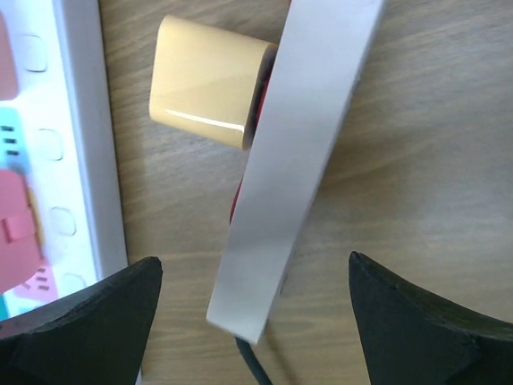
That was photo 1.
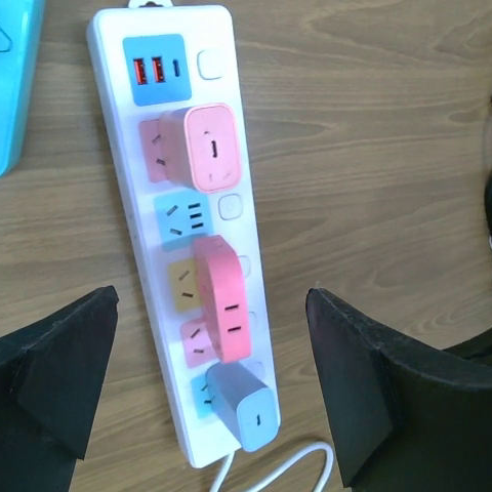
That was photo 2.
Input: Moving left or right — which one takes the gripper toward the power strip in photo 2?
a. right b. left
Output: b.
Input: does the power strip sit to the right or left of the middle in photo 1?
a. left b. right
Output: a.
